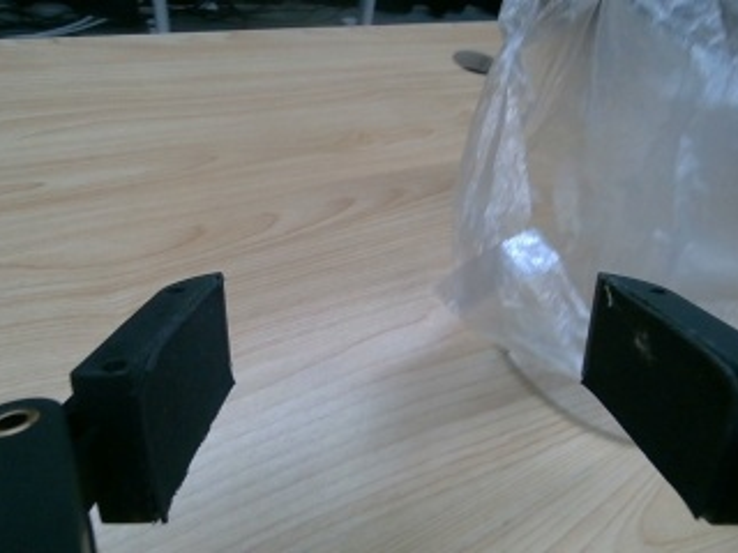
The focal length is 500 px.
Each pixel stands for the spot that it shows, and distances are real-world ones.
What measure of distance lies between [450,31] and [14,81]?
39.6 centimetres

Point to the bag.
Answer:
(663, 173)

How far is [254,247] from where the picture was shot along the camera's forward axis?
27.2 centimetres

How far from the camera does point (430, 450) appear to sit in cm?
21.5

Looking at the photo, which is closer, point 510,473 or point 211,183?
point 510,473

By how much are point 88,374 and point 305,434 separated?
15.6cm

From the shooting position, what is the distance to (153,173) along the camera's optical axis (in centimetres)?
29.7

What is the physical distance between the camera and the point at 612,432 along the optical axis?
9.23 inches

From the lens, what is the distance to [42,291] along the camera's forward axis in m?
0.23

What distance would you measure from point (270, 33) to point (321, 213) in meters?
0.24

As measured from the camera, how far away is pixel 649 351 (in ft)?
0.27

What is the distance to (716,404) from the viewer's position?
0.07 meters

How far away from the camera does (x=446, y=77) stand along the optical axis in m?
0.45

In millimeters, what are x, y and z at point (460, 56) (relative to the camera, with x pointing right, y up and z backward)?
(87, 212, -483)

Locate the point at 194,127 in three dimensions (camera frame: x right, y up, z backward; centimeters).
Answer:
(-11.7, 10.0, -33.4)

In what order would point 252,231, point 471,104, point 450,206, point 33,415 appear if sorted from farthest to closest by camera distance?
point 471,104, point 450,206, point 252,231, point 33,415

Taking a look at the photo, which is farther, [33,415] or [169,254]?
[169,254]
